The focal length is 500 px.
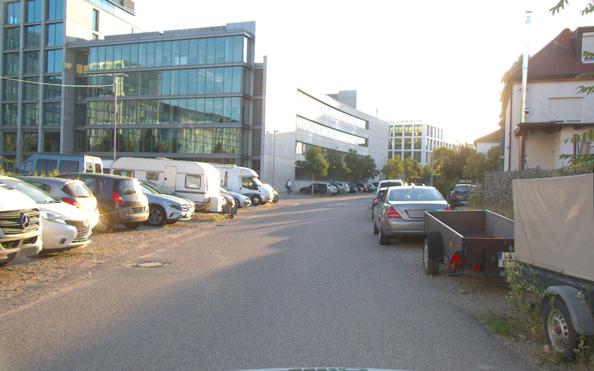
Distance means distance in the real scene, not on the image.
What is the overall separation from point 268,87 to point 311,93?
58.0ft

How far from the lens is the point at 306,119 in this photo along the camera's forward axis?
243 ft

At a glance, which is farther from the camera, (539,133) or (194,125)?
(194,125)

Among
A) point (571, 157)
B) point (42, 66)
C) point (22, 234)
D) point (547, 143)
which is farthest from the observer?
point (42, 66)

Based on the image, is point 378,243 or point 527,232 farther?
point 378,243

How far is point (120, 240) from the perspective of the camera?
41.9 feet

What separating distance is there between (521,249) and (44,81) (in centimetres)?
7553

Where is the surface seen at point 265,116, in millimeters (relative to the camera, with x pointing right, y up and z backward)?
(-4160, 7254, -57393)

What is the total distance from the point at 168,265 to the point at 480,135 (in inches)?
1842

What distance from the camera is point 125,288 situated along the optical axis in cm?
741

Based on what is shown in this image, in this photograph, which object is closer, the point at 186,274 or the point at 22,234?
the point at 22,234

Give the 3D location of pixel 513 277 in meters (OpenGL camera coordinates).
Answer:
(2.26, -0.97, -5.35)

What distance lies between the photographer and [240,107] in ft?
193

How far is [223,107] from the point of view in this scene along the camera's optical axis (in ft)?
196

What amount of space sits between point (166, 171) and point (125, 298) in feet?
52.1

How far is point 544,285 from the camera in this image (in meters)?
5.04

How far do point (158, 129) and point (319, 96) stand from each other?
26840 millimetres

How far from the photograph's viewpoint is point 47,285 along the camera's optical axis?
7528 millimetres

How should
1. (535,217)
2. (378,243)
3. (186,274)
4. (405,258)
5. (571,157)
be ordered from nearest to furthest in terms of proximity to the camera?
(535,217)
(571,157)
(186,274)
(405,258)
(378,243)

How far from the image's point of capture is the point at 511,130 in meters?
23.1

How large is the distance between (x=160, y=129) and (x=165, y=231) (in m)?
49.4

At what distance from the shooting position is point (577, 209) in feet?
14.8

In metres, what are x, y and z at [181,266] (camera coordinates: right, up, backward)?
(-2.25, -1.50, -9.30)
